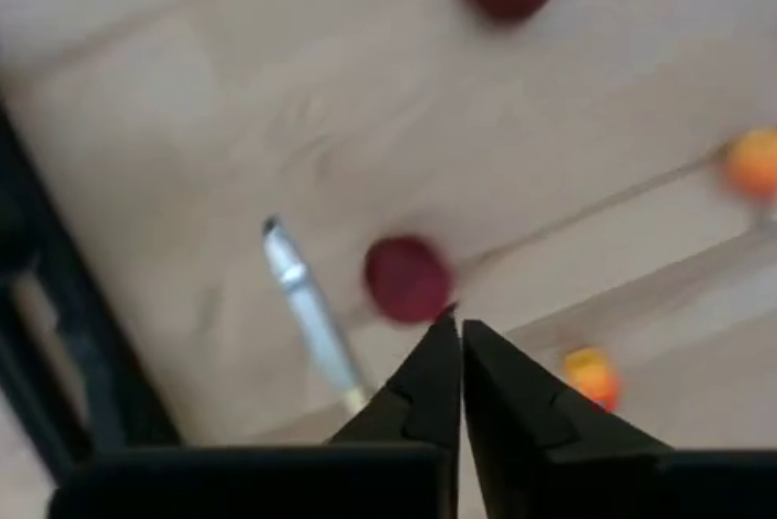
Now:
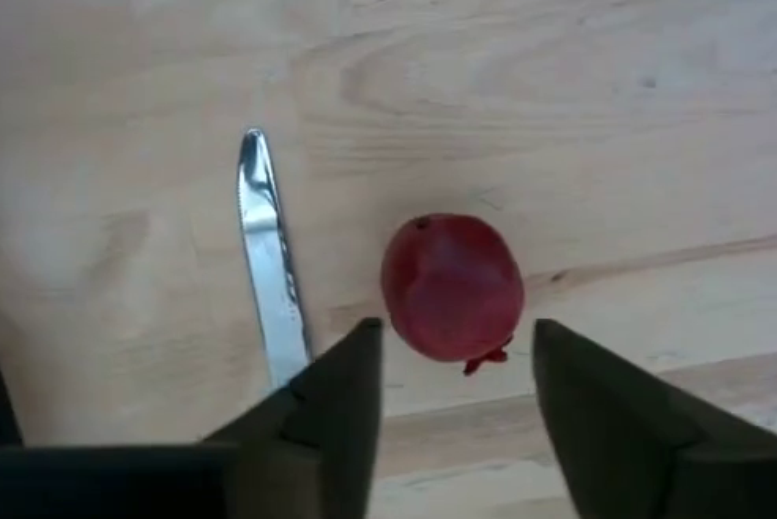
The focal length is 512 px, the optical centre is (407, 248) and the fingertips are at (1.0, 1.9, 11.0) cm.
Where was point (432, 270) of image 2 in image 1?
[385, 274]
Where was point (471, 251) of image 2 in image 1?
[407, 258]
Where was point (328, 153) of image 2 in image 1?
[319, 213]
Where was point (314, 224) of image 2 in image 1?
[323, 258]
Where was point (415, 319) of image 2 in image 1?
[386, 304]
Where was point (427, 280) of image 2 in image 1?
[384, 280]
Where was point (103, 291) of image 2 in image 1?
[209, 332]
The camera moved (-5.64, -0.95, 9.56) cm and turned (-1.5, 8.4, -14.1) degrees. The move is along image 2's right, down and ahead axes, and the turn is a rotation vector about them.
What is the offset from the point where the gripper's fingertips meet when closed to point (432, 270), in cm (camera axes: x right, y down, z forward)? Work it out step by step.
Same point in image 1: (385, 274)
Lens distortion: small
Without the rotation = (385, 274) rotated by (1.5, -8.4, 14.1) degrees = (305, 245)
Parallax in x = 305 - 432 = -127 px
Pixels from centre = 305 - 407 = -102 px
Depth = (focal length * move right - pixels from centre * move ahead) / parallax = (512 * (-5.64) - (-102) * 9.56) / (-127) = (-2887.68 - (-975.12)) / (-127) = -1912.56 / (-127) = 15.1 cm
Right of the camera = (x - centre x) * depth / focal length = (432 - 407) * 15.1 / 512 = 0.7 cm
Down from the camera = (y - centre y) * depth / focal length = (270 - 248) * 15.1 / 512 = 0.6 cm
From the fingertips = (right, down, depth) - fingertips = (0.7, 0.6, 15.1) - (1.0, 1.9, 11.0) = (-0.3, -1.3, 4.1) cm
Would closing now pinch that exact spot? no
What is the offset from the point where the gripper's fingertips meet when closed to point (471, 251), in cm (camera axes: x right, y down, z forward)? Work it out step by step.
Same point in image 1: (407, 258)
Lens distortion: small
Without the rotation = (407, 258) rotated by (1.5, -8.4, 14.1) degrees = (331, 235)
Parallax in x = 331 - 471 = -140 px
Pixels from centre = 331 - 407 = -76 px
Depth = (focal length * move right - pixels from centre * move ahead) / parallax = (512 * (-5.64) - (-76) * 9.56) / (-140) = (-2887.68 - (-726.56)) / (-140) = -2161.12 / (-140) = 15.4 cm
Right of the camera = (x - centre x) * depth / focal length = (471 - 407) * 15.4 / 512 = 1.9 cm
Down from the camera = (y - centre y) * depth / focal length = (251 - 248) * 15.4 / 512 = 0.1 cm
From the fingertips = (right, down, depth) - fingertips = (1.9, 0.1, 15.4) - (1.0, 1.9, 11.0) = (0.9, -1.8, 4.4) cm
Would closing now pinch that exact spot? no
